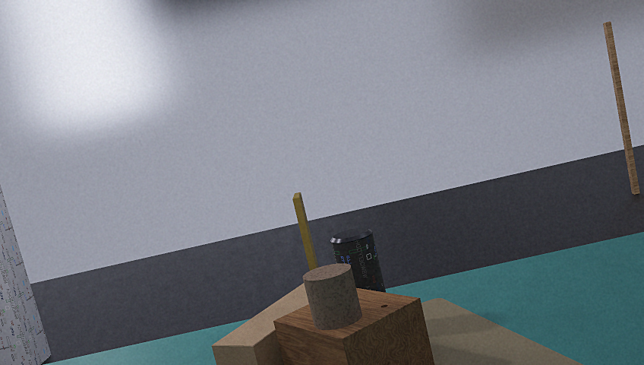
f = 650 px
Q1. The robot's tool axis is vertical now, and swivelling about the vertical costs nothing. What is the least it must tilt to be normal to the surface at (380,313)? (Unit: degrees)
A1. 1°.

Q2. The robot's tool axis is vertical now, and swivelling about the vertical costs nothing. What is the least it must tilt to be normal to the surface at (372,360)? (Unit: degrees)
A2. 90°.

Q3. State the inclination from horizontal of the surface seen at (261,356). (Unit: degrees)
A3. 90°.

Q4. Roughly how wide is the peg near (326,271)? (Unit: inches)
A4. 2.0 in.

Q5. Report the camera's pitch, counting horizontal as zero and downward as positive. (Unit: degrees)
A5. 7°.

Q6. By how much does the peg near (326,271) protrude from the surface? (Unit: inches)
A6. 2.1 in.

